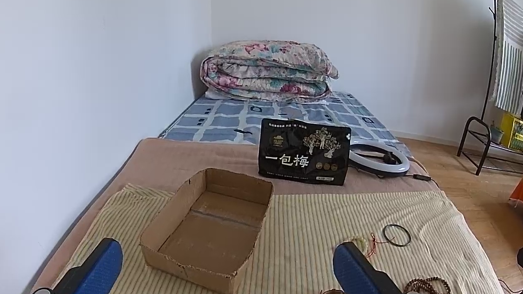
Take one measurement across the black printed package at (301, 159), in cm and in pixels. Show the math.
Physical span ≈ 15.0 cm
Endpoints: (299, 181), (307, 122)
Span in the image = √((307 − 299)² + (181 − 122)²) = 60 px
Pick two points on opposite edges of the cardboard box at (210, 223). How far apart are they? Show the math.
Physical span ≈ 18.2 cm
Endpoints: (164, 206), (256, 241)
Span in the image = √((256 − 164)² + (241 − 206)²) = 98 px
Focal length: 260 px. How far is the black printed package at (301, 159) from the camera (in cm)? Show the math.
Depth = focal length × physical span ÷ span in the image = 260 × 15.0 ÷ 60 = 65.0 cm
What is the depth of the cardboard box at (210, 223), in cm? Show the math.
Depth = focal length × physical span ÷ span in the image = 260 × 18.2 ÷ 98 = 48.3 cm
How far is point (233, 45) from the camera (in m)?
1.25
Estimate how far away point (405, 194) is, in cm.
56.9
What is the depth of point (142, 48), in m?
0.75
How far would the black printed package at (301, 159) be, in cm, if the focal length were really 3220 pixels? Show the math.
Depth = focal length × physical span ÷ span in the image = 3220 × 15.0 ÷ 60 = 805.0 cm
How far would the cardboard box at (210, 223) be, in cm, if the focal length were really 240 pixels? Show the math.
Depth = focal length × physical span ÷ span in the image = 240 × 18.2 ÷ 98 = 44.6 cm
